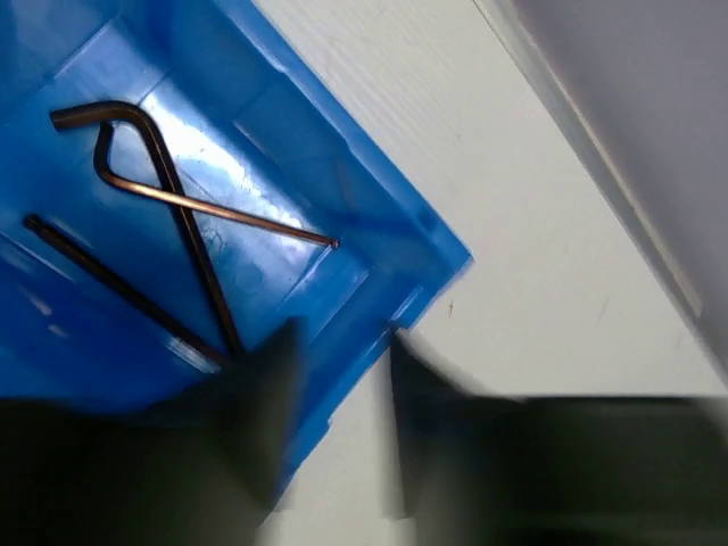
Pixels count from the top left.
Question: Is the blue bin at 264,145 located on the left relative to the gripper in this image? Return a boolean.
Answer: true

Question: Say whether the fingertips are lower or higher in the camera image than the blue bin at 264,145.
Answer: lower

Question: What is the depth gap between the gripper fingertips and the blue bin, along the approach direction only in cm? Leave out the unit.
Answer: 13.2

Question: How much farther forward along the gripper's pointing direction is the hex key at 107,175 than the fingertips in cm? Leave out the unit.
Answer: 10.7

